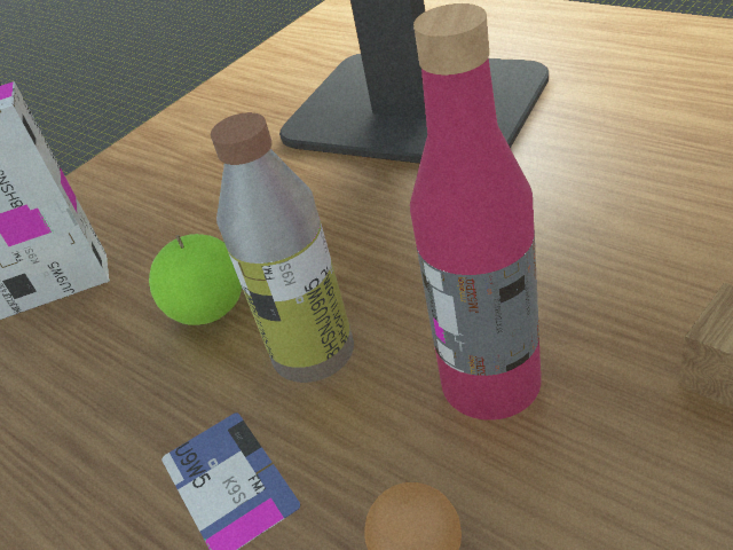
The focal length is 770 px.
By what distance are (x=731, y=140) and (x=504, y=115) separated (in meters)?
0.180

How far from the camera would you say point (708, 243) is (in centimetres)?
52.1

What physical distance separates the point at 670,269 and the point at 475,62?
262 millimetres

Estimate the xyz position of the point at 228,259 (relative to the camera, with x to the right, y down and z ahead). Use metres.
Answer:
(-0.095, -0.011, 0.529)

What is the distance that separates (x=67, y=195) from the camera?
568 millimetres

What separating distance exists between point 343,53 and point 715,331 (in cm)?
54.7

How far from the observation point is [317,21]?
91.3 centimetres

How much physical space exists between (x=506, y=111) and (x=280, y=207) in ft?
1.071

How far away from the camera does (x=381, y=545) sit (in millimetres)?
359

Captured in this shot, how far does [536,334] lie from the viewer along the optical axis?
423mm

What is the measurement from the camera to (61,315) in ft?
1.934

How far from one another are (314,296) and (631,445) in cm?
19.5

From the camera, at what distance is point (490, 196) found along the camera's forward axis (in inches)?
13.75

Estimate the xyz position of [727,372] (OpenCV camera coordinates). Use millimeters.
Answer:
(191, 52, 410)

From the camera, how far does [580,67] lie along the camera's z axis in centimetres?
72.3

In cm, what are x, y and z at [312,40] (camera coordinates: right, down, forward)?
(-6.2, -26.8, 87.6)

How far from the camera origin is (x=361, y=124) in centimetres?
70.0
